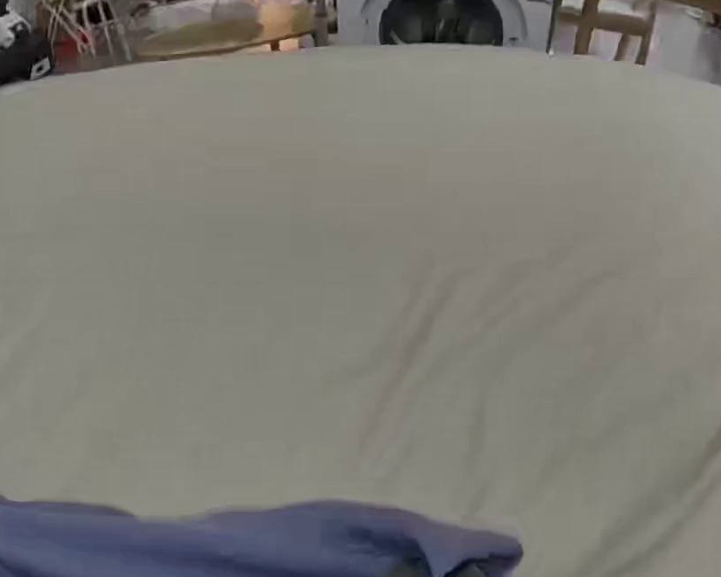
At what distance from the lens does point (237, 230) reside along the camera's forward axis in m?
0.460

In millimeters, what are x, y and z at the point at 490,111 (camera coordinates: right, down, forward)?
(169, -242, 641)

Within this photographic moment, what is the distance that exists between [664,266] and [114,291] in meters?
0.482

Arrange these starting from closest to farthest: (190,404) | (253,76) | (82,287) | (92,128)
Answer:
(190,404), (82,287), (92,128), (253,76)

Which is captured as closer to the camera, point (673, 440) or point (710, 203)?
point (673, 440)

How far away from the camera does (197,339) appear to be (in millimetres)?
364

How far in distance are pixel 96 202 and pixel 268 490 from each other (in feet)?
1.363

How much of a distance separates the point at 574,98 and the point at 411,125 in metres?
0.281

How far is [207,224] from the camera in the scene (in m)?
0.471

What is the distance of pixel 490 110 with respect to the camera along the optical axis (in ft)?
2.104

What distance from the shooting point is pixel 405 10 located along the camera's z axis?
1.304 metres

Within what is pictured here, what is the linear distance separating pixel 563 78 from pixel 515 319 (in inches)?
23.47

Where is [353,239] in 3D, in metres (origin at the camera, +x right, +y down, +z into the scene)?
(-0.007, -0.042, 0.438)

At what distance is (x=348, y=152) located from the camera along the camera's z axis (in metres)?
0.562

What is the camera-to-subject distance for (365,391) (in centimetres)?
32.0

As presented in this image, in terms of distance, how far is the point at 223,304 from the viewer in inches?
15.31

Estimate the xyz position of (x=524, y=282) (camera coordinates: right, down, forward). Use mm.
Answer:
(129, -6, 383)

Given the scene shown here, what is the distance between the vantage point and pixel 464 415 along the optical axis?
0.298m

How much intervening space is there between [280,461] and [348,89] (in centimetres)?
58.6

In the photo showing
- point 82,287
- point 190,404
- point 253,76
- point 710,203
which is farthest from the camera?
point 253,76

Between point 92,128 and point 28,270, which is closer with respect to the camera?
point 28,270

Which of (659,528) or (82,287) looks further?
(82,287)

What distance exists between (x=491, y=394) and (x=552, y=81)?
0.640 metres
